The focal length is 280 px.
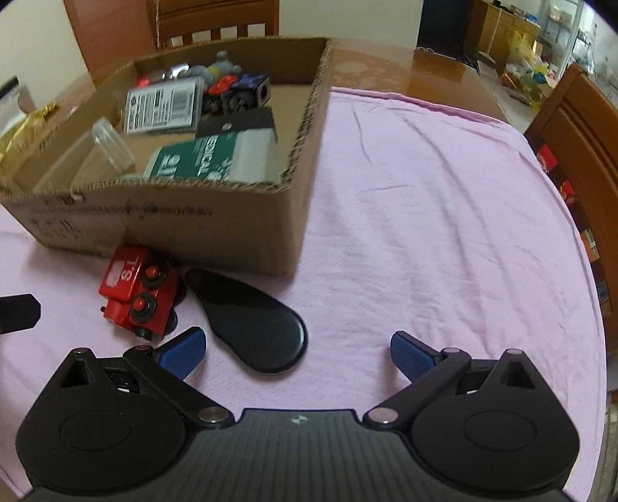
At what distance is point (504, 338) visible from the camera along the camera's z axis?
0.15m

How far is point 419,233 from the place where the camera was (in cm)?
18.9

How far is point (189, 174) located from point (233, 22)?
2.460 feet

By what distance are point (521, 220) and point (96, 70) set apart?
0.90 meters

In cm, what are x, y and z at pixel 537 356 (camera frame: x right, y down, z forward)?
(16.2, 6.2, 13.7)

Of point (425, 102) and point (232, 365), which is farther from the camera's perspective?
point (425, 102)

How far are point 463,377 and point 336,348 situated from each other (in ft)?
0.28

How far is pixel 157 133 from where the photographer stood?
234 millimetres

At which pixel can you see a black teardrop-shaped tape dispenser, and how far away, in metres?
(251, 321), 0.157 metres

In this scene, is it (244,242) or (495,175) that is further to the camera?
(495,175)

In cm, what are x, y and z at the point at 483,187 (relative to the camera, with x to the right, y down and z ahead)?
(16.2, -6.8, 20.8)

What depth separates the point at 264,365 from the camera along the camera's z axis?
14.5cm

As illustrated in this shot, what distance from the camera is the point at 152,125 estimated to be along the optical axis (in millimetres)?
228

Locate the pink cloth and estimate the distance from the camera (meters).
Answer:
(444, 216), 0.195 meters

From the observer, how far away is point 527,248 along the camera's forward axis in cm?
17.7

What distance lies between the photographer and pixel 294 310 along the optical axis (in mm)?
167

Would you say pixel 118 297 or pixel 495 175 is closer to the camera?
pixel 118 297

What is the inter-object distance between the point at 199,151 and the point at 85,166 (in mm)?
184

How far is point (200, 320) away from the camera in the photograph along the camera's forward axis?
0.17 m
